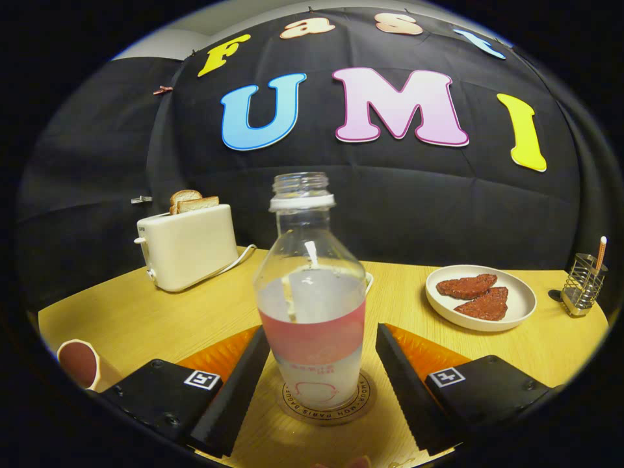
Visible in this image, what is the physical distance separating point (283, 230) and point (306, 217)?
15mm

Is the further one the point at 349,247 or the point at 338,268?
the point at 349,247

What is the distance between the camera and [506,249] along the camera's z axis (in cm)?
38.4

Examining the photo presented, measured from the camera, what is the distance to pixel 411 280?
0.323 metres

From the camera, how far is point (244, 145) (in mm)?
597

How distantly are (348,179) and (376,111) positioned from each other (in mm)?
223

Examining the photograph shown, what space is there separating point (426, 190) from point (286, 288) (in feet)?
1.555

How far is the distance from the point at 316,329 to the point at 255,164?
615mm

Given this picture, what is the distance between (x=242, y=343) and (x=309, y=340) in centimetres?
5.3

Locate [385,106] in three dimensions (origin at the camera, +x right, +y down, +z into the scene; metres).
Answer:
(0.178, -0.373, 0.424)

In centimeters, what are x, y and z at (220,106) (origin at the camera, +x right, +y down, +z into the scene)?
(-35.2, -54.8, 60.2)

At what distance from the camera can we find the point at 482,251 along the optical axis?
0.415m

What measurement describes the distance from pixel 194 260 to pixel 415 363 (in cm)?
40.8

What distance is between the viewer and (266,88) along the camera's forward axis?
0.523 meters

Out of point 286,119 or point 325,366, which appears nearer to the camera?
point 325,366

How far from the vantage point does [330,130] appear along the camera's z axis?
0.492 meters

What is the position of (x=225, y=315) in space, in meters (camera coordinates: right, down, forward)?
(-0.120, 0.126, 0.255)

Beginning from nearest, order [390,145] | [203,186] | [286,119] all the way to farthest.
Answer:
[390,145] → [286,119] → [203,186]

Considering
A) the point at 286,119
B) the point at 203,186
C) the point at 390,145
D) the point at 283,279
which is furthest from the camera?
the point at 203,186

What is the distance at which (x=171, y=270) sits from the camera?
32.7 centimetres

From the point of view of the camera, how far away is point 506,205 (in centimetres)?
36.5

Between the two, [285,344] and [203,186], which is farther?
[203,186]

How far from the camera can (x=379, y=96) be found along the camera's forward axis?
42.1cm
